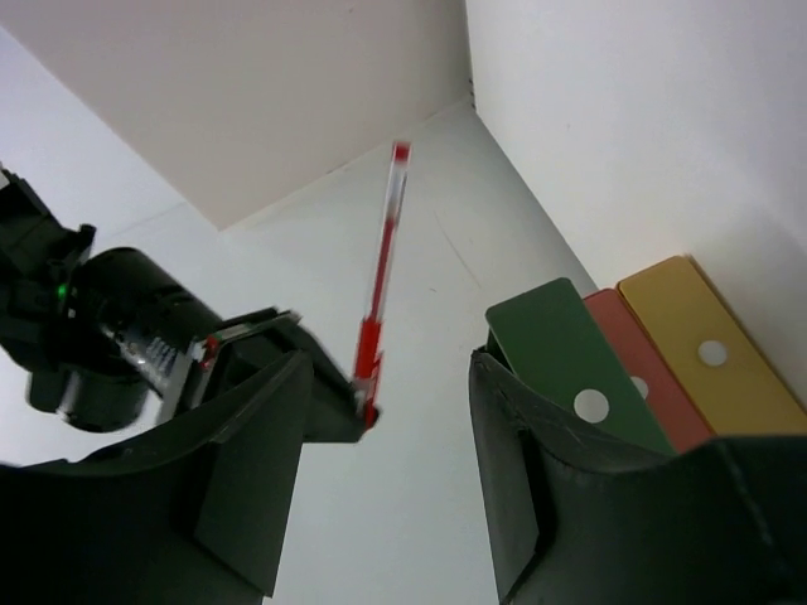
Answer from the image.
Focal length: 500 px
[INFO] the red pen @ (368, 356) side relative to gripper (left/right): Left
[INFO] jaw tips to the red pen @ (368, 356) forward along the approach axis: 5.4 cm
